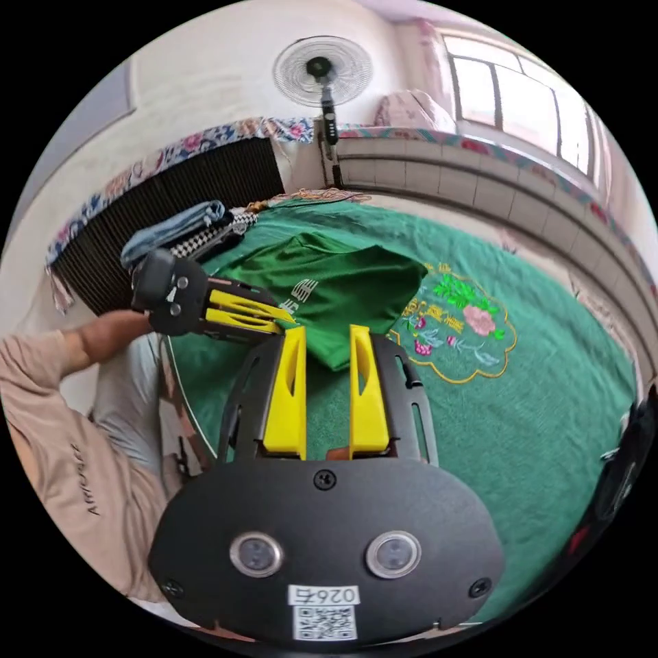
(1) I'd like the distance from the camera to the spot at 364,266.
Solution: 0.477 m
(2) I'd like to know the distance between the spot at 470,445 and the spot at 226,370.
Solution: 0.514 m
(3) Camera-to-spot at 226,370 range?
Solution: 0.398 m
(4) Tell me the distance from the camera to the spot at 464,385.
Solution: 0.310 m
(5) What's the depth of the spot at 373,170 in this frame?
Solution: 1.434 m
(6) How far from the camera would you say the spot at 313,324 is?
Solution: 0.434 m
